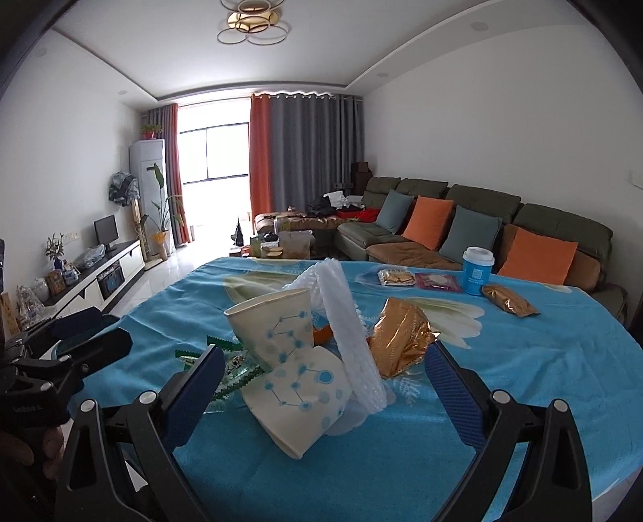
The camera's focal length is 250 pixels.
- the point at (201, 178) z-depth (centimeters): 352.4
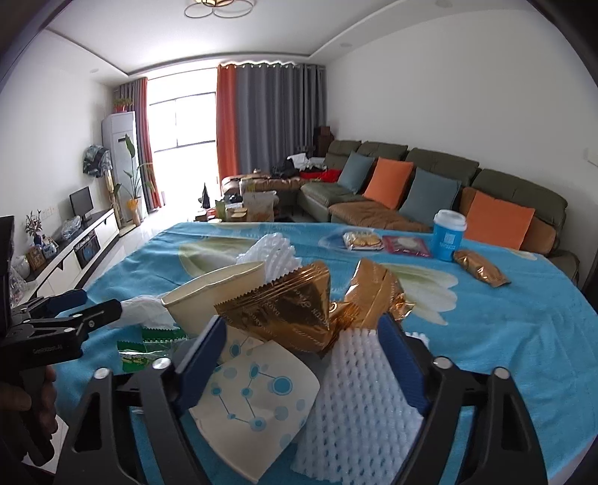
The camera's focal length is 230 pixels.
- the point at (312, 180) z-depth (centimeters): 259.7
